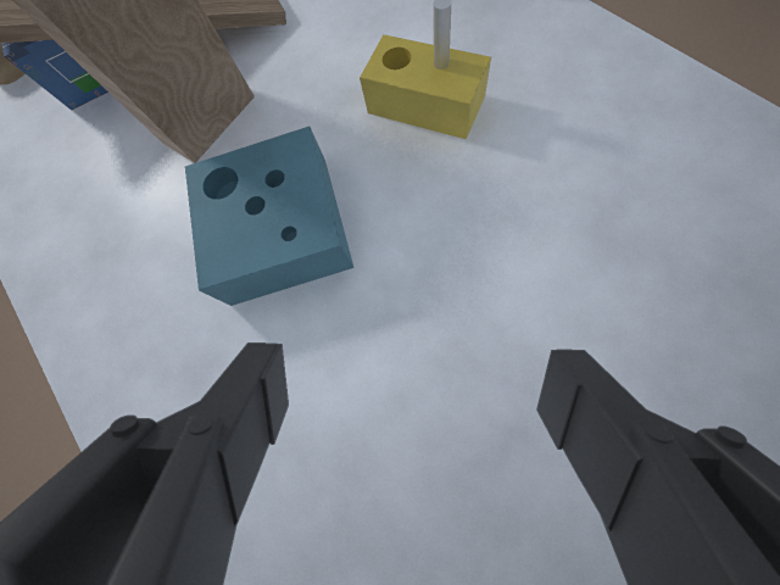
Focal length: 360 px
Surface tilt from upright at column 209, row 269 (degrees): 90°
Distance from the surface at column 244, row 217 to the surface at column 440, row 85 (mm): 158 millimeters
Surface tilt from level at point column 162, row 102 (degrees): 90°
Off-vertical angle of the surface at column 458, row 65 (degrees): 90°
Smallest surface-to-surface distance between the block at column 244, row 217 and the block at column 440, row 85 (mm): 52 millimeters
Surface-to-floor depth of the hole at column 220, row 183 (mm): 16 millimeters
